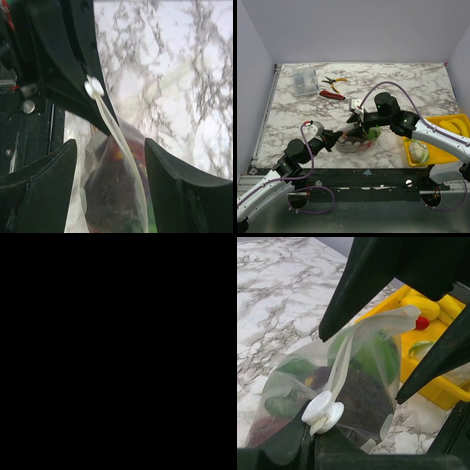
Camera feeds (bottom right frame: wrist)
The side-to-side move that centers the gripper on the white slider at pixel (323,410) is 0.5 cm to the right.
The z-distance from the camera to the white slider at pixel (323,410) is 10.8 cm.
